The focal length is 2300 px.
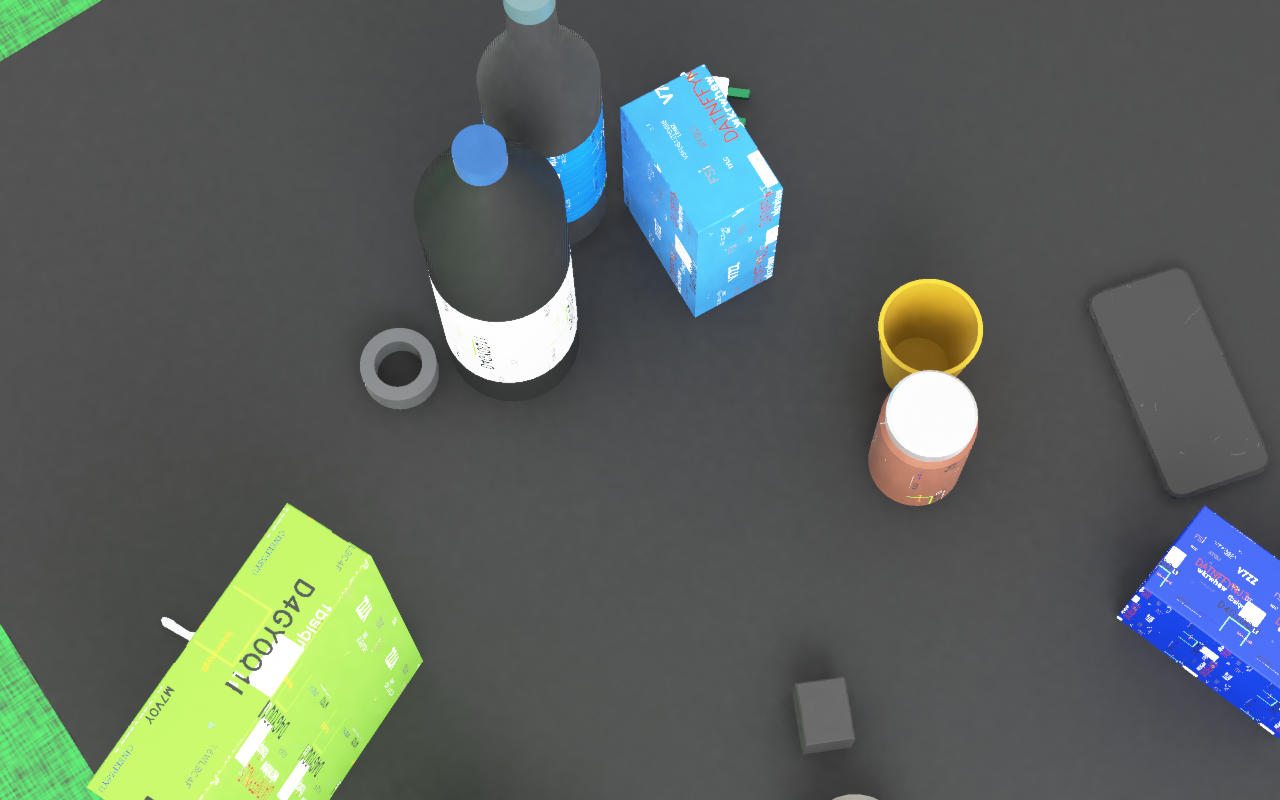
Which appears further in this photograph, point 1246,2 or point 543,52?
point 1246,2

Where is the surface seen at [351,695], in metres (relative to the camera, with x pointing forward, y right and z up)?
(1.357, -0.170, -0.174)

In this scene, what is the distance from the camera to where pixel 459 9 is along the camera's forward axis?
1.632m

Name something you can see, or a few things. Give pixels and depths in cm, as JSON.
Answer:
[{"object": "cup", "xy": [928, 330], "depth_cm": 153.6}, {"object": "box", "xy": [700, 189], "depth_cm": 142.2}]

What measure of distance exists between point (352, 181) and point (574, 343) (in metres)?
0.205

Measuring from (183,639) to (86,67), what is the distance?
420 millimetres

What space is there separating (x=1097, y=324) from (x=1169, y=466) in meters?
0.108

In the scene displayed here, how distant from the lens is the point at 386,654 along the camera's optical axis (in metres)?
1.382

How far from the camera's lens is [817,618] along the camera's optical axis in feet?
4.898

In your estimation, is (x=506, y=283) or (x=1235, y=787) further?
(x=1235, y=787)

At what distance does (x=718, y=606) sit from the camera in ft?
4.908

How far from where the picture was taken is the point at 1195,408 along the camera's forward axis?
5.005 ft

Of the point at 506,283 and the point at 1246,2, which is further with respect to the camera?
the point at 1246,2

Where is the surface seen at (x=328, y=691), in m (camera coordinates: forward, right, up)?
(1.301, -0.176, -0.165)

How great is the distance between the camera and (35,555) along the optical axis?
151.1cm

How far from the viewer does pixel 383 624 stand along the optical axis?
1.333 metres

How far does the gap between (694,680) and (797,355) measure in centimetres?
23.2

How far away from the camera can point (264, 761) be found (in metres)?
1.256
